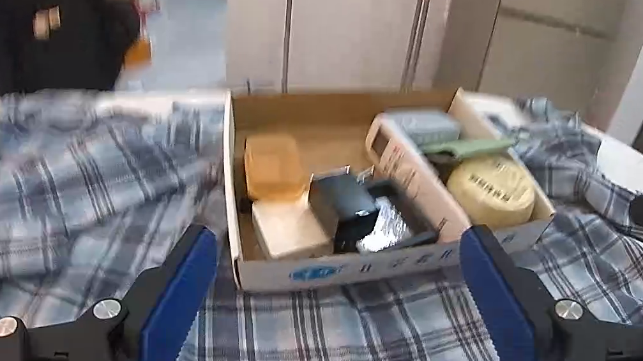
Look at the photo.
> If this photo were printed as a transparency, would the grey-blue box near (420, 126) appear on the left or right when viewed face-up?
right
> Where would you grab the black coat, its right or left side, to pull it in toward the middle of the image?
right
